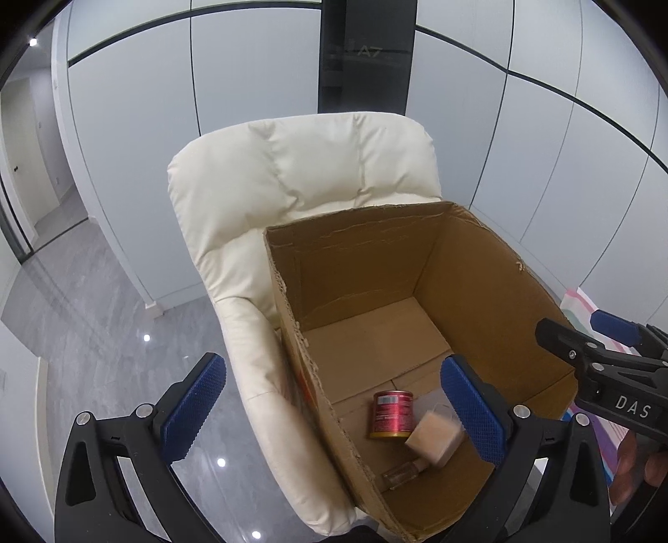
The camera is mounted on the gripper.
Query: Find the depth of point (216, 136). In centimetres, please. No need to be exact.
Result: 31 centimeters
Query: What's the z-distance of point (234, 127) from the camera (centimetres)? No need to be exact.
Result: 33 centimeters
Query: Next: point (220, 411) or point (367, 437), which is closer to the camera?
Result: Point (367, 437)
Query: Check which of point (157, 451) and point (452, 359) is farther from the camera.
Result: Point (452, 359)
Query: Is distance camera to point (118, 204) smaller than 43 centimeters? Yes or no?
Result: No
Query: Calculate the distance from point (234, 127) to point (367, 437). In centimetres, please. No need to be exact.
Result: 50 centimeters
